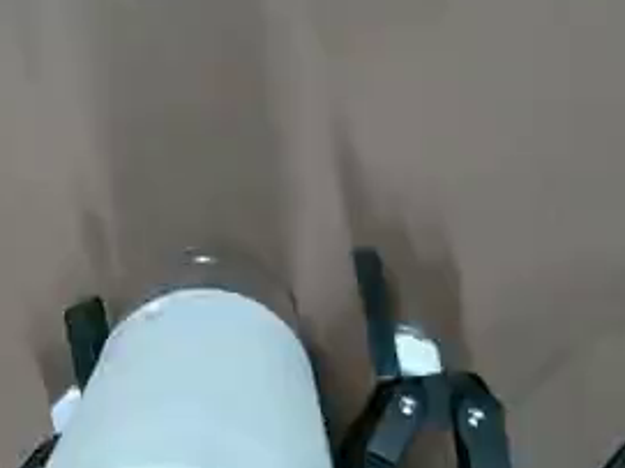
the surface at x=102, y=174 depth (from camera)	29.7 cm.
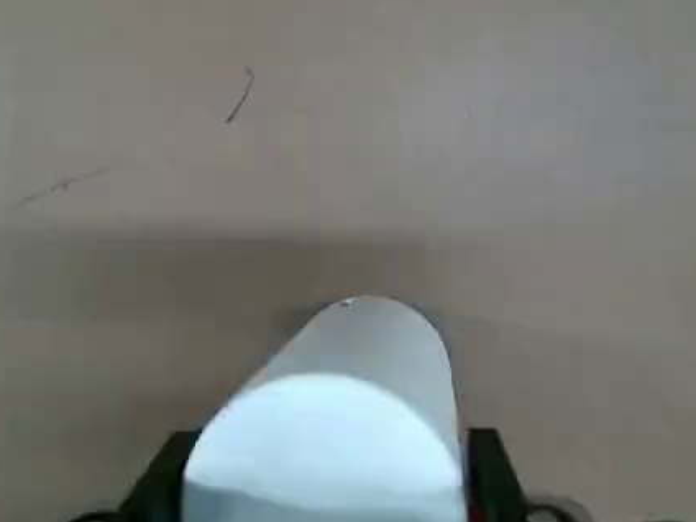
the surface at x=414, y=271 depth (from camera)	23.1 cm.
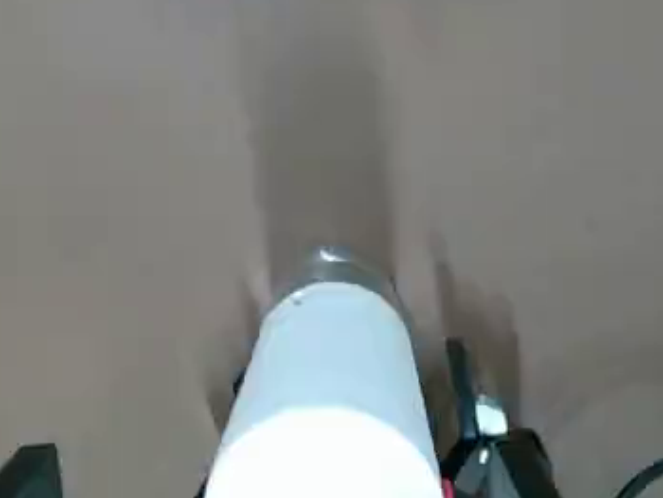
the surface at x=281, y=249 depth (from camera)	34.9 cm.
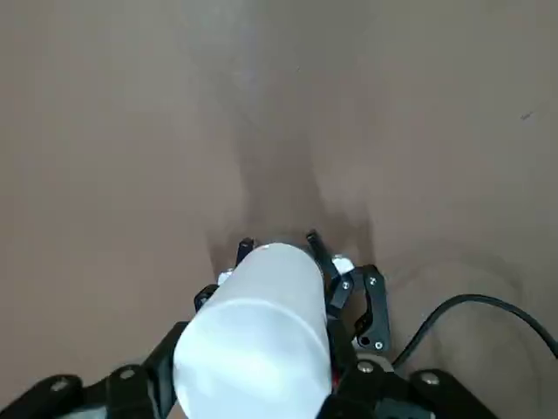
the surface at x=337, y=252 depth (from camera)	29.6 cm.
